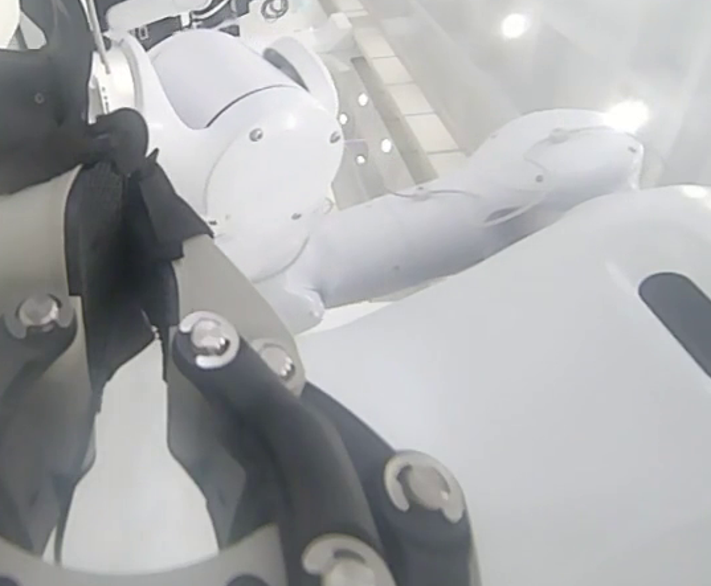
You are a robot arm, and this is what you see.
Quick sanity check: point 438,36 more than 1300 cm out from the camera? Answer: No.
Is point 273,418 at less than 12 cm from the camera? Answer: Yes.
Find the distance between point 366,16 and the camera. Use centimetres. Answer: Somewhere near 623.3 cm.
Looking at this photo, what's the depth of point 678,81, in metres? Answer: Approximately 4.728 m.
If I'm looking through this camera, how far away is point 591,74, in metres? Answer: It's 5.132 m away.
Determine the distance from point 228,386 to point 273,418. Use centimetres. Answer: roughly 0.8 cm
